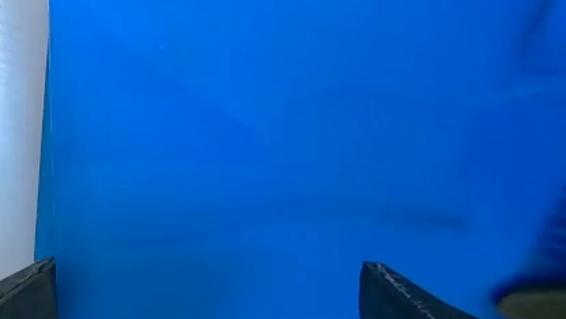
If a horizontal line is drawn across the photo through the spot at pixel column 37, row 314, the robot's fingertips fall above it.
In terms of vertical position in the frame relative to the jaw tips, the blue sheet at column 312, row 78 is further up.
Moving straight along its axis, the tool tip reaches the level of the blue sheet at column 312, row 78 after 73 mm.
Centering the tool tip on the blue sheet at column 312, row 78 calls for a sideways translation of 33 mm right.
